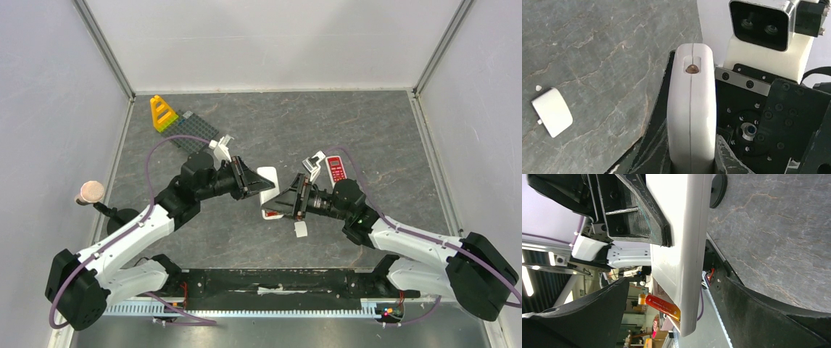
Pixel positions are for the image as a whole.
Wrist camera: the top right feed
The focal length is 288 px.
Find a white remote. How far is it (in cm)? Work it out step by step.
Location: (692, 136)
Opposite edges: (668, 152), (714, 155)
Apparent span = sqrt((714 - 668)**2 + (155 - 152)**2) = 46 px
Physical span ~ 1.7 cm
Distance = focal length * physical span / apparent span = 288 * 1.7 / 46 = 10.6 cm
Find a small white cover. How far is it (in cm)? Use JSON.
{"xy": [552, 112], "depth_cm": 32.3}
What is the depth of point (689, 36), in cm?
65.1
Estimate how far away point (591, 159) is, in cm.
38.6
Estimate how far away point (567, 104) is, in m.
0.347
